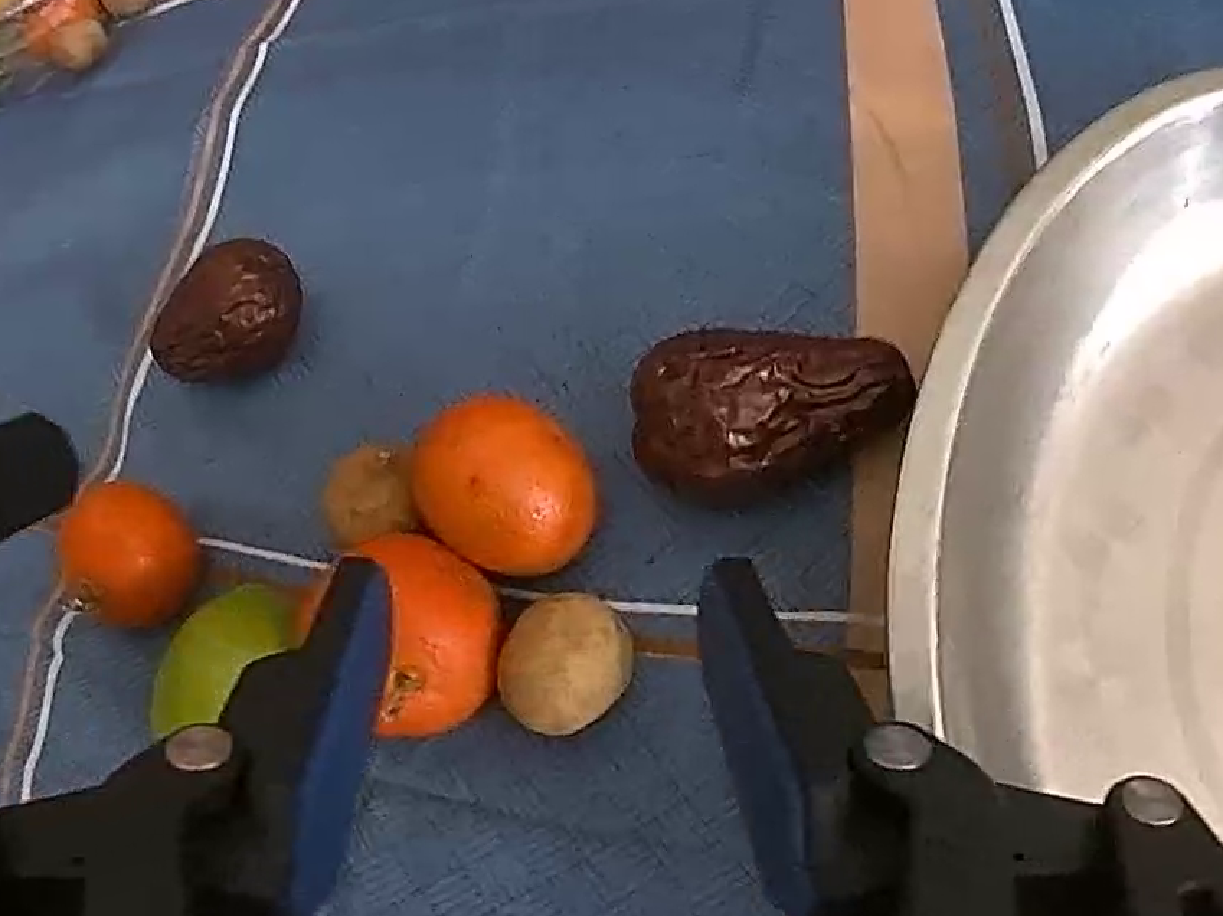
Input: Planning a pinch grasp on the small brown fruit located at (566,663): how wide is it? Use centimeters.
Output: 2.5 cm
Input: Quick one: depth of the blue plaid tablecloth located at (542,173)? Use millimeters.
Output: 223 mm
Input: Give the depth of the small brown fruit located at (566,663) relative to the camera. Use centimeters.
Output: 14.8 cm
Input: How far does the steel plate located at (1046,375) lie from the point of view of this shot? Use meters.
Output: 0.150 m
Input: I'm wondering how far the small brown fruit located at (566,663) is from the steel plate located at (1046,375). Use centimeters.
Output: 10.6 cm
